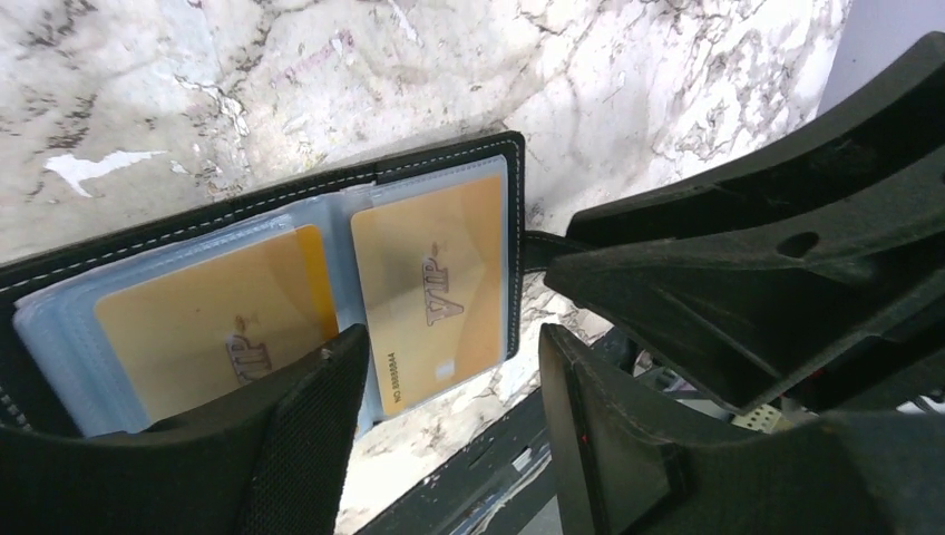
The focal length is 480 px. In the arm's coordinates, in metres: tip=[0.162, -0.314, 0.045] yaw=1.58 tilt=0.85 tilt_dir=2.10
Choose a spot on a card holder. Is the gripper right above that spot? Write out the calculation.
Card holder: at (320, 201)
Where the gripper would land: (401, 302)
Error right in the picture ≈ -0.023 m
Error up in the picture ≈ 0.041 m
Picture right, in the arm's axes = (cos(yaw), sin(yaw)) = (cos(1.58), sin(1.58)) = (-0.009, 1.000)
Picture up, in the arm's axes = (-sin(yaw), cos(yaw)) = (-1.000, -0.009)
Move = error right · picture right + error up · picture up = -0.023 · (-0.009, 1.000) + 0.041 · (-1.000, -0.009) = (-0.041, -0.023) m
Target = tip + move = (0.162, -0.314) + (-0.041, -0.023) = (0.121, -0.337) m
Distance to move = √((-0.041)² + (-0.023)²) = 0.047 m
Lined up (within 0.02 m)? 0.047 ≥ 0.02, so no
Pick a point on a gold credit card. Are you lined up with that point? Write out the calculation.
Gold credit card: at (428, 239)
Where the gripper would land: (401, 302)
Error right in the picture ≈ 0.012 m
Error up in the picture ≈ 0.020 m
Picture right, in the arm's axes = (cos(yaw), sin(yaw)) = (cos(1.58), sin(1.58)) = (-0.009, 1.000)
Picture up, in the arm's axes = (-sin(yaw), cos(yaw)) = (-1.000, -0.009)
Move = error right · picture right + error up · picture up = 0.012 · (-0.009, 1.000) + 0.020 · (-1.000, -0.009) = (-0.020, 0.012) m
Target = tip + move = (0.162, -0.314) + (-0.020, 0.012) = (0.142, -0.302) m
Distance to move = √((-0.020)² + 0.012²) = 0.023 m
Lined up (within 0.02 m)? 0.023 ≥ 0.02, so no
